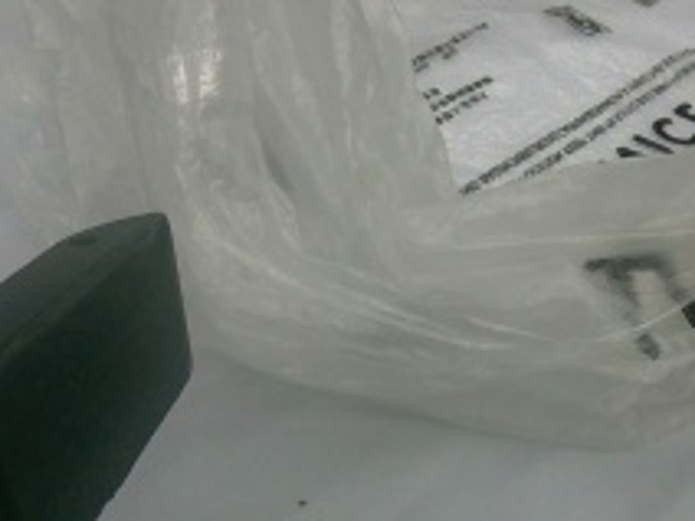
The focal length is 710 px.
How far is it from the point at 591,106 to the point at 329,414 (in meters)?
0.132

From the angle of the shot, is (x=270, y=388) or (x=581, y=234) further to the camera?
(x=270, y=388)

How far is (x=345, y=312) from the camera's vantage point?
121mm

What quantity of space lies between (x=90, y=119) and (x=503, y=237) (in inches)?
3.82

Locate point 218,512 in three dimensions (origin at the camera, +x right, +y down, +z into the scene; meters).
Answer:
(-0.023, 0.046, 0.136)

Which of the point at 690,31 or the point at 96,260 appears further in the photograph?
the point at 690,31

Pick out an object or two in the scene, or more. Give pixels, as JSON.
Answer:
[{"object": "plastic bag", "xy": [516, 165]}]

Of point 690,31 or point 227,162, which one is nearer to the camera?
point 227,162

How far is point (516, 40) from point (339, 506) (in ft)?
0.554

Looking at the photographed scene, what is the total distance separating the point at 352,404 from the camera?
0.492ft

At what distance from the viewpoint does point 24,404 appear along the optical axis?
6.8 centimetres

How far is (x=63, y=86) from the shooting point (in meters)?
0.173

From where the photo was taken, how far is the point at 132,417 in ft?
0.276

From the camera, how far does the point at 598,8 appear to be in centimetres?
25.3

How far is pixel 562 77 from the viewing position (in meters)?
0.225

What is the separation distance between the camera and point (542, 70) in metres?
0.227

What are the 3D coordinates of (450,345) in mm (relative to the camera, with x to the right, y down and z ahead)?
(18, 15, 120)

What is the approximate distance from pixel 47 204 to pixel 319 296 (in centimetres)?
7.6
